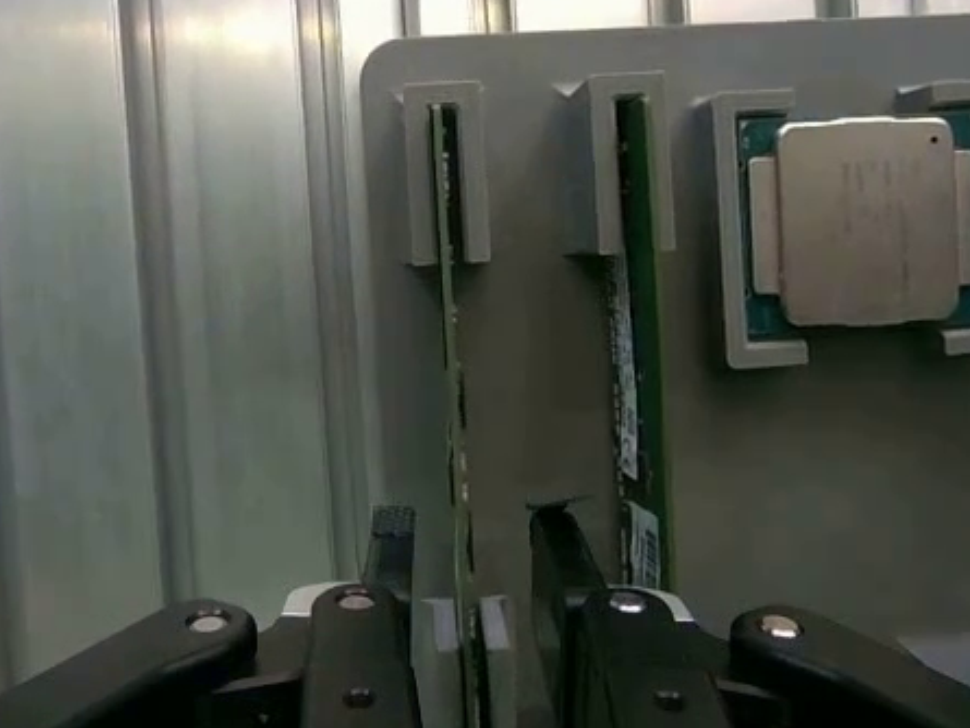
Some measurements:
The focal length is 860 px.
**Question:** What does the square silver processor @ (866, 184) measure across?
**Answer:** 1.5 inches

